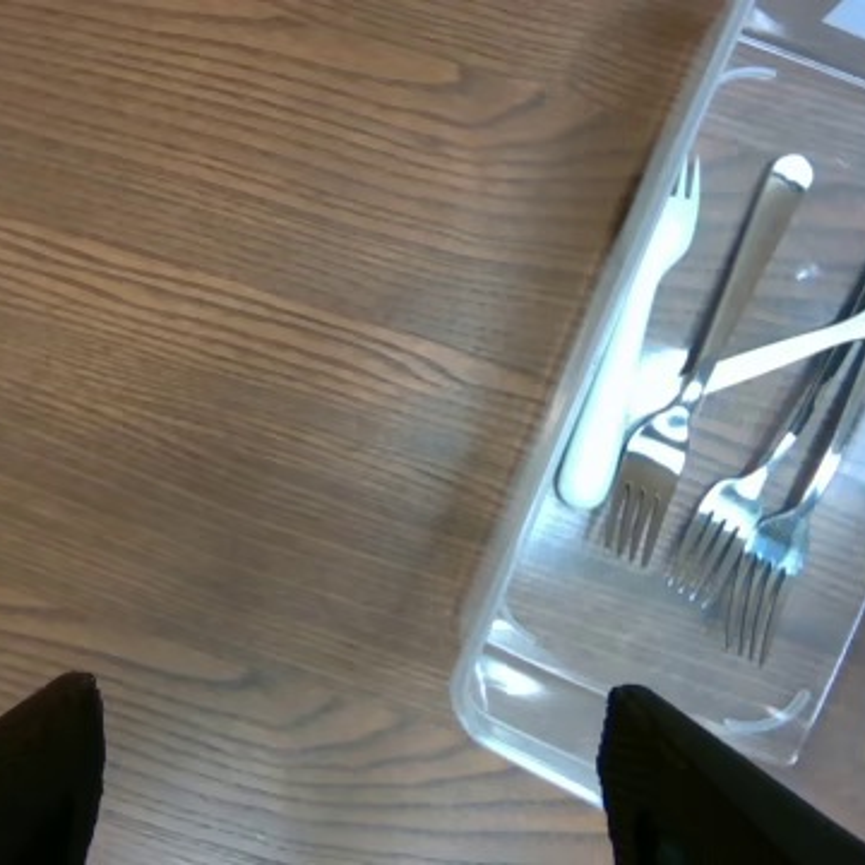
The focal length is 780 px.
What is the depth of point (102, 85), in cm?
35.0
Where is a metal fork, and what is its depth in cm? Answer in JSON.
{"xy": [654, 452], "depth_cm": 34.1}
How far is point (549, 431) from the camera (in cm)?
34.3
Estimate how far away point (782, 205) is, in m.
0.340
